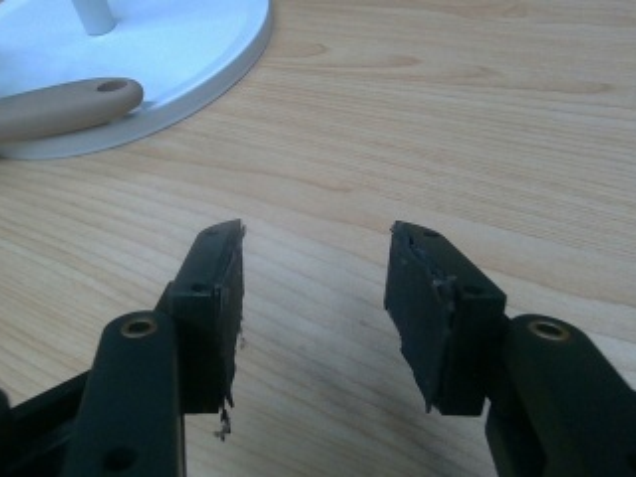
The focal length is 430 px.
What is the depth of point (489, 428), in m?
0.071
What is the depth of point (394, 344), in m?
0.136
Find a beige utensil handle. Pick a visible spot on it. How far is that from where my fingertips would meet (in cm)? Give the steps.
Where the fingertips would meet: at (307, 263), depth ≈ 11.2 cm
Beige utensil handle: at (70, 106), depth ≈ 19.2 cm
Forward = object depth - fingertip depth = 19.2 - 11.2 = 8.0 cm
Right of the fingertips ≈ -10.0 cm
Down from the fingertips ≈ -6.6 cm
Distance = √(forward² + right² + down²) = √(8.0² + (-10.0)² + (-6.6)²) = 14.4 cm
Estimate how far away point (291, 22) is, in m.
0.259
